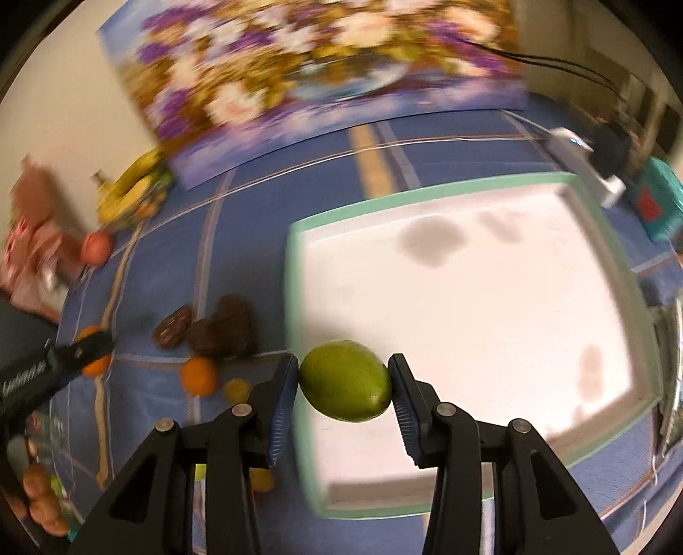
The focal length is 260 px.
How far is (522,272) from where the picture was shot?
6.84 inches

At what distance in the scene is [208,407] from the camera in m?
0.198

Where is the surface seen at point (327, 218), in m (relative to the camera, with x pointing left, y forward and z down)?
(0.011, 0.217, -0.064)

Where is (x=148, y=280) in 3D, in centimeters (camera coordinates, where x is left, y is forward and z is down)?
(27.0, 29.6, -1.8)

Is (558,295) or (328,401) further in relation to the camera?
(558,295)

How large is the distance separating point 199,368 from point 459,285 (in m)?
0.221

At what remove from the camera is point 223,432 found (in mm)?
62

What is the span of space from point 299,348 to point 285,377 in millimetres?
89

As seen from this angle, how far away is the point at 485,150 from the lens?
0.242m

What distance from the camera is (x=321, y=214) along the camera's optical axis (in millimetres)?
213

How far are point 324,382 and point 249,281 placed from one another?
0.170 m

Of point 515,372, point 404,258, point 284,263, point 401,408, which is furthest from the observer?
point 284,263

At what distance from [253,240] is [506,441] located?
0.881 feet

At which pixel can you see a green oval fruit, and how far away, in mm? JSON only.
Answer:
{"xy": [345, 379], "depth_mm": 97}

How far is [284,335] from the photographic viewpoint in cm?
21.0

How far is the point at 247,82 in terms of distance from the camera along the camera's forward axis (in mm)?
251

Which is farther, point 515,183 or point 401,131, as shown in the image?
point 401,131

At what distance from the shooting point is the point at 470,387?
154mm

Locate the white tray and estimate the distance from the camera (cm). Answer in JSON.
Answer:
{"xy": [469, 324], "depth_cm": 17.2}
